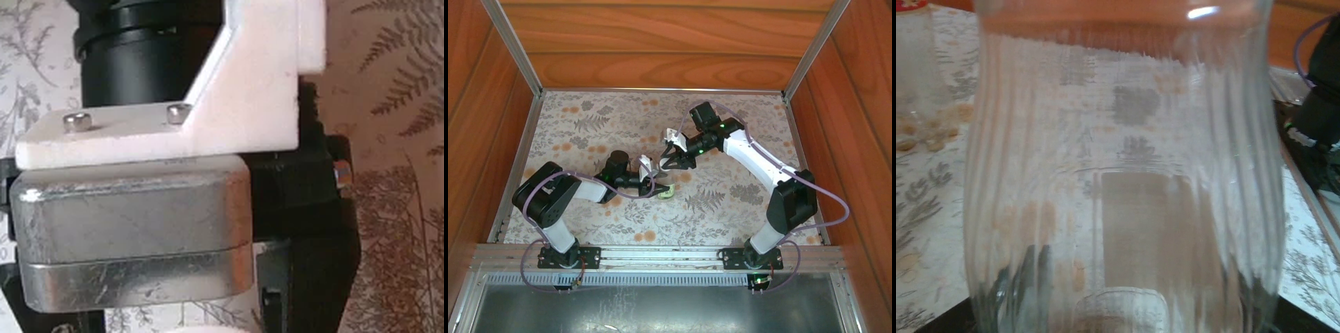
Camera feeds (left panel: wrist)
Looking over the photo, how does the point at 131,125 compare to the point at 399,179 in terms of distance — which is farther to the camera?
the point at 399,179

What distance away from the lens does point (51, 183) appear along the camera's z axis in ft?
0.33

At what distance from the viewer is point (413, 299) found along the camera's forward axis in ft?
0.96

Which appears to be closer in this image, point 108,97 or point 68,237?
point 68,237

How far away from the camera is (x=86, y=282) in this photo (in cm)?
10.1

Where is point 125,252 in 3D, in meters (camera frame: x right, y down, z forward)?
(-0.016, 0.014, 0.101)

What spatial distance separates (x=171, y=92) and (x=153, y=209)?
79 mm

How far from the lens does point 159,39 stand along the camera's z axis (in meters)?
0.17

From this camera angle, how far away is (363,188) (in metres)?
0.32

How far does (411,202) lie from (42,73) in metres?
0.23

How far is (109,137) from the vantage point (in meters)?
0.11

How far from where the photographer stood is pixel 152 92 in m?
0.17

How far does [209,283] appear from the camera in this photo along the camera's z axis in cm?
10.4

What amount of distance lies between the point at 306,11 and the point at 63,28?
32.1 cm

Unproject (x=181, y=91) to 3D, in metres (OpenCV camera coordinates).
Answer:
(-0.012, -0.022, 0.174)

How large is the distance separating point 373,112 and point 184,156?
9.86 inches

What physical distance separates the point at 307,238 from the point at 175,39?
0.221ft

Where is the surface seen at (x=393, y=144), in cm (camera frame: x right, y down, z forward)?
(9.1, -1.2, 33.0)

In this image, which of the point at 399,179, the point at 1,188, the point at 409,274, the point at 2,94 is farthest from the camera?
the point at 2,94

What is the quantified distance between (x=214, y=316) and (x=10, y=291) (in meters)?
0.16

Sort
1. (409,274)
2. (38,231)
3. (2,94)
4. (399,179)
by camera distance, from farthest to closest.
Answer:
(2,94)
(399,179)
(409,274)
(38,231)

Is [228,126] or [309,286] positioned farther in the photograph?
[309,286]

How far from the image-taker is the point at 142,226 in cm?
10.0
